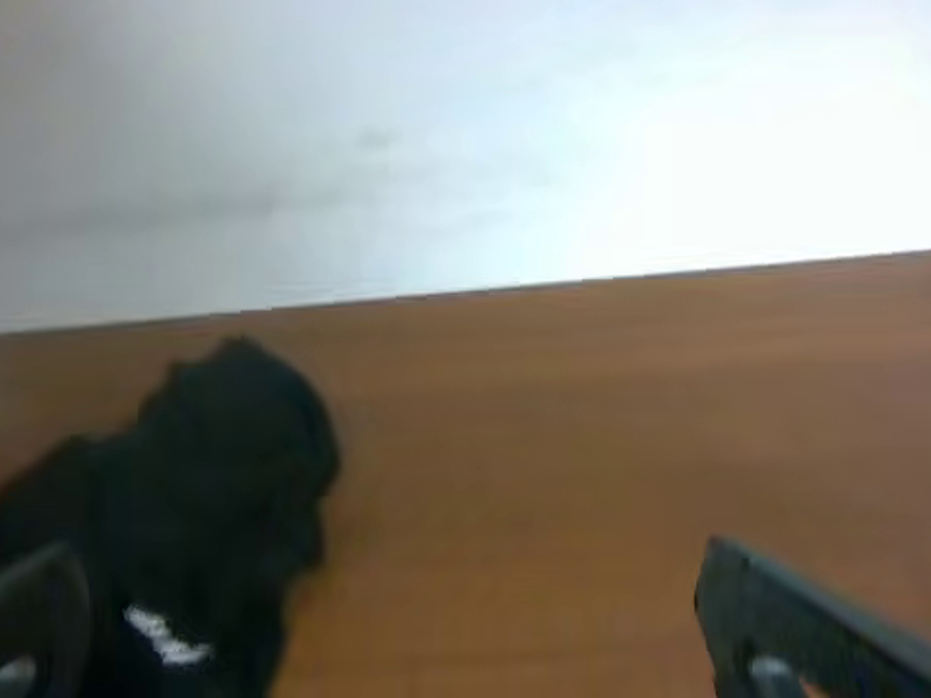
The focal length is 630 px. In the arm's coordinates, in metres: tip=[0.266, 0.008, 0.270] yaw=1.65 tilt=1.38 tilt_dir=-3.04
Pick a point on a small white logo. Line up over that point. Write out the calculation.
Small white logo: pixel (163, 638)
Spot straight below the gripper: below the picture
Error right in the picture ≈ -0.148 m
Error up in the picture ≈ 0.113 m
Picture right, in the arm's axes = (cos(yaw), sin(yaw)) = (cos(1.65), sin(1.65)) = (-0.079, 0.997)
Picture up, in the arm's axes = (-sin(yaw), cos(yaw)) = (-0.997, -0.079)
Move = error right * picture right + error up * picture up = -0.148 * (-0.079, 0.997) + 0.113 * (-0.997, -0.079) = (-0.101, -0.156) m
New position = tip + move = (0.266, 0.008) + (-0.101, -0.156) = (0.165, -0.148) m
Distance to move = sqrt((-0.101)^2 + (-0.156)^2) = 0.186 m
Already lined up (within 0.02 m)? 0.186 >= 0.02, so no
